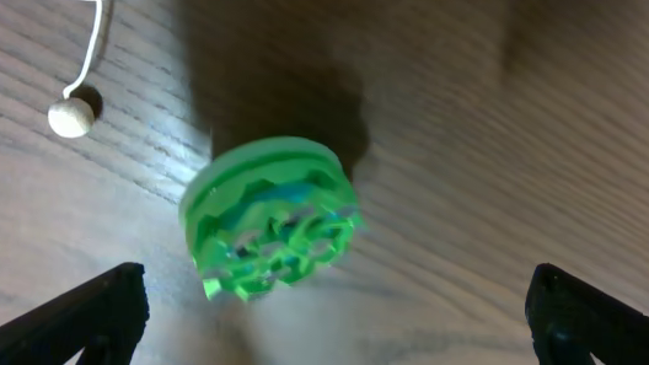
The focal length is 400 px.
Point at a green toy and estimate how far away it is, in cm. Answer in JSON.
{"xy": [269, 213], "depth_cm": 9.8}
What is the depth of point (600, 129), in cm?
14.3
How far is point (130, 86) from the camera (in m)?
0.124
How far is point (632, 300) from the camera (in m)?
0.178
